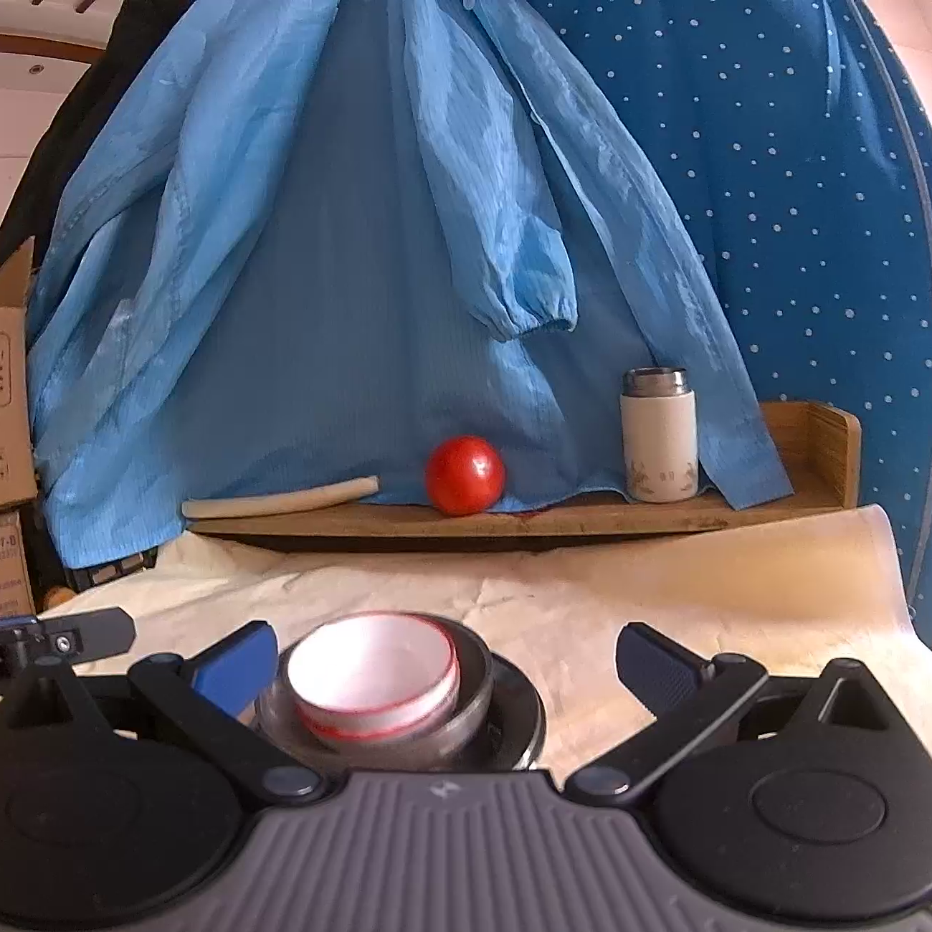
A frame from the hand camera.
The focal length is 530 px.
Prompt: depth of the dark metal plate seen at (x=522, y=706)
Response: 0.261 meters

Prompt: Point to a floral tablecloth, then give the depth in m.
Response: not in this picture

Prompt: Give the pixel coordinates of the steel bowl.
Response: (x=472, y=706)

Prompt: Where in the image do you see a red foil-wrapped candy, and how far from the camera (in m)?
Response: not in the image

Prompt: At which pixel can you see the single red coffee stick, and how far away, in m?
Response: no single red coffee stick visible

